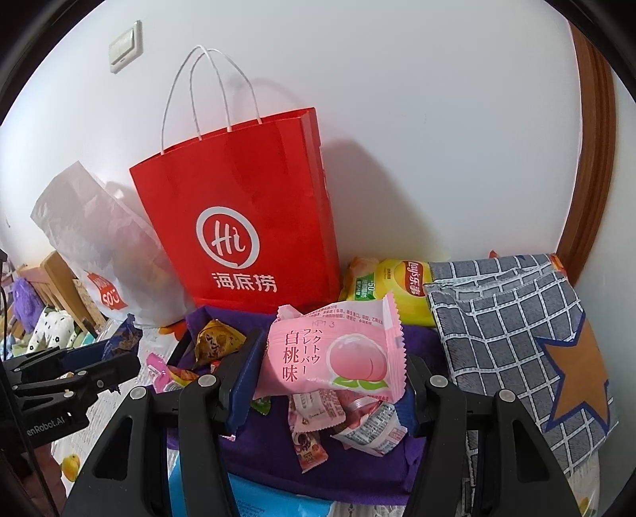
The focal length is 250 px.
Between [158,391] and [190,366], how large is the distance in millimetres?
95

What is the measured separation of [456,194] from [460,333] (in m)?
0.21

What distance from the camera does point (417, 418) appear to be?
0.06m

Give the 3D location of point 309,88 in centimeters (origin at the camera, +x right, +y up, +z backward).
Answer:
(-1.8, 23.7, -25.3)

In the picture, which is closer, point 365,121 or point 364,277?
point 365,121

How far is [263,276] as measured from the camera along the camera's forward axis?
0.29 meters

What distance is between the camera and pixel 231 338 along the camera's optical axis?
30.8cm

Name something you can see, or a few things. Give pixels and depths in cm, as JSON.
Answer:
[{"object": "pink peach pack", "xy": [338, 354], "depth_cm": 8.8}, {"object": "purple cloth", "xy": [417, 342], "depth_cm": 26.8}]

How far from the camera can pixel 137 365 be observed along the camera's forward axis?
124 mm

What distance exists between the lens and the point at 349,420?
0.19m

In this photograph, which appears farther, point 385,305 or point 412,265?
point 412,265

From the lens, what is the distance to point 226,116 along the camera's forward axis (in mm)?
280

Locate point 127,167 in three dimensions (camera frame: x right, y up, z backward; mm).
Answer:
(-379, 200, -329)

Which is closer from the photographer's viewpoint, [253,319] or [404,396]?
[404,396]

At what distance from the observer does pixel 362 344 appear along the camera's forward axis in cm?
9.0

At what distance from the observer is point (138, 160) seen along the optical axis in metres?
0.32

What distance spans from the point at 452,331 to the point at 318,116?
31.2cm

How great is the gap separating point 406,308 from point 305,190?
0.20m
